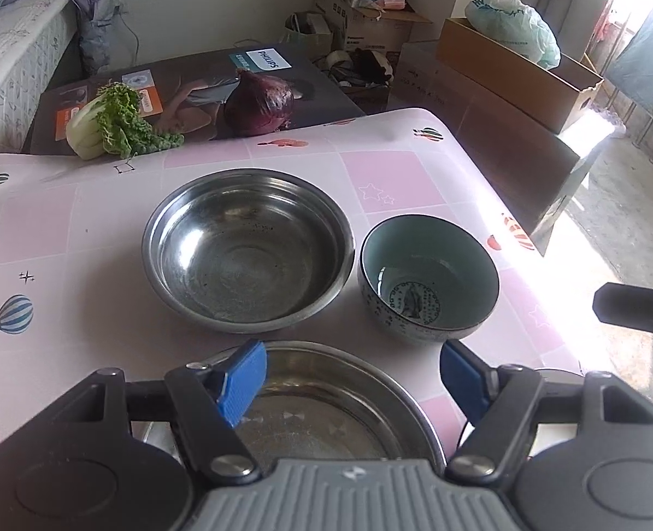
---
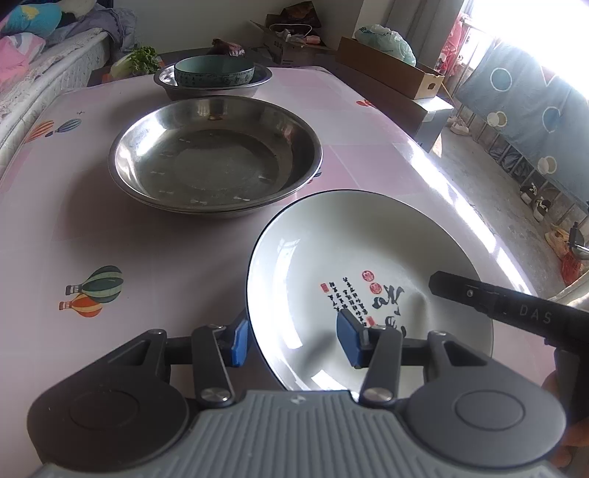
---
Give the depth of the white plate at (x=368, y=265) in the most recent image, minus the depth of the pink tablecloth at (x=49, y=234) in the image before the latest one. -0.148 meters.
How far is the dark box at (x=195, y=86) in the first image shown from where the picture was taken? 0.644 meters.
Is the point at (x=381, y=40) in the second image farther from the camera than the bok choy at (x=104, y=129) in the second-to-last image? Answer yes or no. Yes.
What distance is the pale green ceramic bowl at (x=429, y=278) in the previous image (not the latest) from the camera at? 0.355 meters.
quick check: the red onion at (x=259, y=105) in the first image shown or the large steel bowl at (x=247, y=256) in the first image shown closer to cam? The large steel bowl.
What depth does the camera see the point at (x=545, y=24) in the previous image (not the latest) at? 0.793 meters.
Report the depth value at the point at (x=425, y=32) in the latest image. 0.992 meters.
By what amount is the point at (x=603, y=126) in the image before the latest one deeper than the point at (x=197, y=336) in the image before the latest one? 0.581 meters.
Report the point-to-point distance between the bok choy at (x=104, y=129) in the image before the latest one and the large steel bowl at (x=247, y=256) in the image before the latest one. 0.281 meters.
